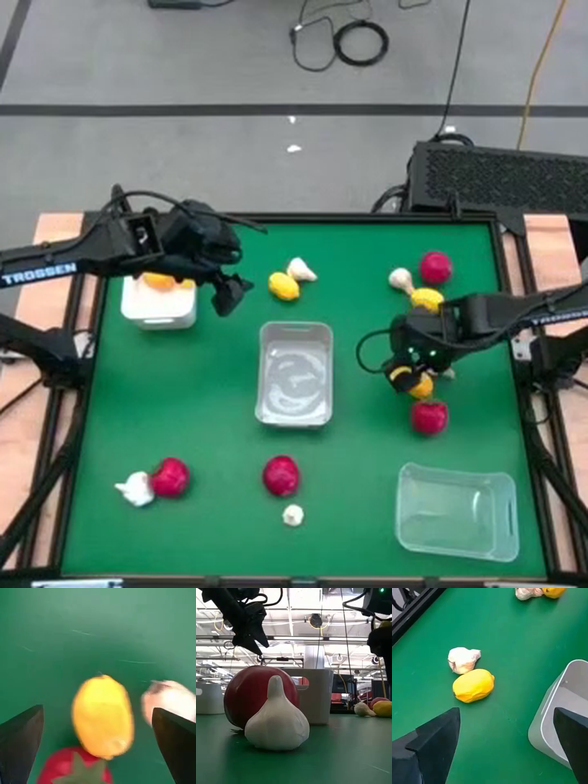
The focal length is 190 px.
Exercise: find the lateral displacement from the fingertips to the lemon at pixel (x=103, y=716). The left-right offset of the lemon at pixel (x=103, y=716) with respect to the end effector is 0.5 cm to the right.
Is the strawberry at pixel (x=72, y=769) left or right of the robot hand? For alignment with the strawberry at pixel (x=72, y=769), the direction of travel is left.
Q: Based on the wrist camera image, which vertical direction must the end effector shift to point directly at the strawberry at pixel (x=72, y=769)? For the jaws to point directly at the strawberry at pixel (x=72, y=769), the camera frame direction is down.
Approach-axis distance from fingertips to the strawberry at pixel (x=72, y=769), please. Counting only the direction the gripper points, the strawberry at pixel (x=72, y=769) is ahead of the jaw tips by 1.6 cm.
